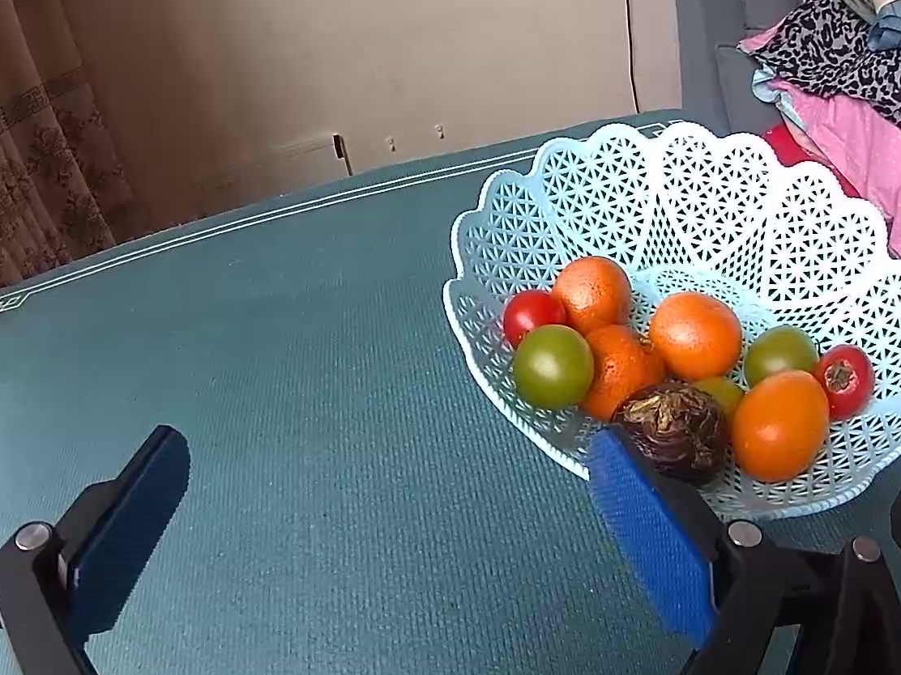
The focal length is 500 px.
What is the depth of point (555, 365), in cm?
15.8
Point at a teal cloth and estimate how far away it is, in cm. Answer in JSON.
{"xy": [369, 559], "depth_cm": 16.5}
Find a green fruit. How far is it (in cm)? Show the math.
Pixel: (553, 358)
Edges: (553, 324), (553, 409)
Apparent span = 409 - 324 = 85 px
Physical span ≈ 2.9 cm
Depth = focal length · physical span / apparent span = 500 · 2.9 / 85 = 17.1 cm
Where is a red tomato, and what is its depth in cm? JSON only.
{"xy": [527, 311], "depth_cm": 18.8}
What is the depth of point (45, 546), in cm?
5.9
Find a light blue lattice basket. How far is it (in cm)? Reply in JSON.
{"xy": [689, 208], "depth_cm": 23.9}
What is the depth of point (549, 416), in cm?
15.7
